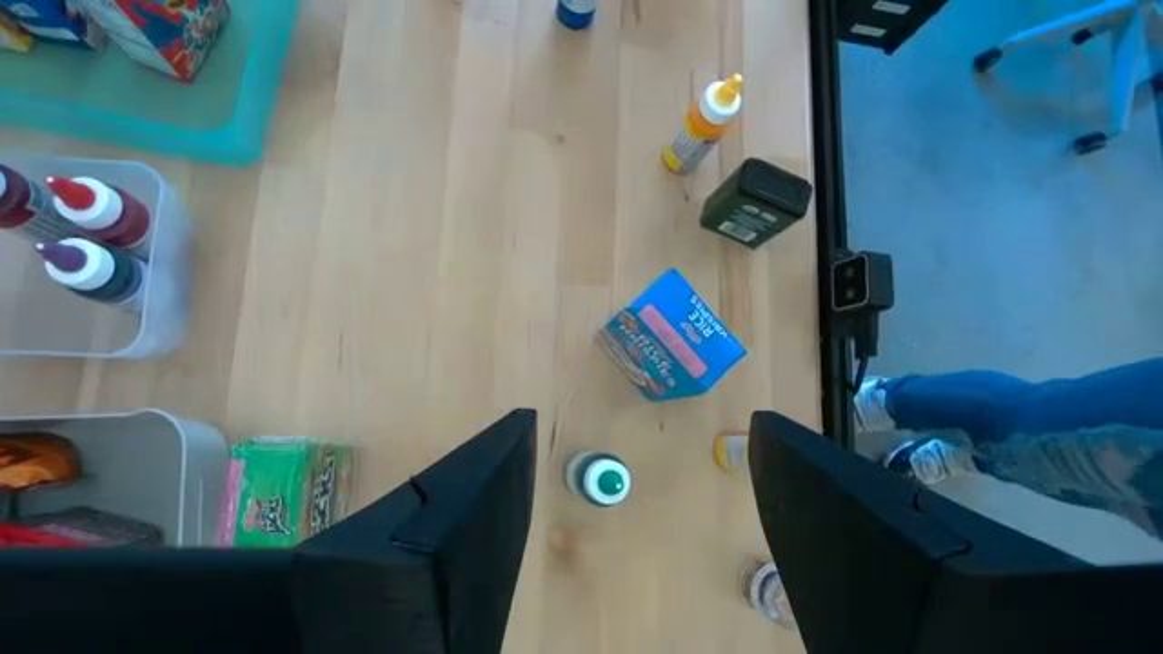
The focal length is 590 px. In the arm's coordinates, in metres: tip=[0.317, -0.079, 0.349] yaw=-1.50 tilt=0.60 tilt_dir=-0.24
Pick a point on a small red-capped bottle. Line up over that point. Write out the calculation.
Small red-capped bottle: at (106, 211)
Going straight down, the gripper lands at: (508, 458)
Offset right in the picture ≈ -0.245 m
Offset up in the picture ≈ 0.139 m
Picture right, in the arm's axes = (cos(yaw), sin(yaw)) = (cos(-1.50), sin(-1.50)) = (0.071, -0.997)
Picture up, in the arm's axes = (-sin(yaw), cos(yaw)) = (0.997, 0.071)
Move = offset right × picture right + offset up × picture up = -0.245 × (0.071, -0.997) + 0.139 × (0.997, 0.071) = (0.121, 0.254) m
New position = tip + move = (0.317, -0.079) + (0.121, 0.254) = (0.438, 0.175) m
Distance to move = √(0.121² + 0.254²) = 0.281 m
Lined up already (within 0.02 m)? 0.281 ≥ 0.02, so no
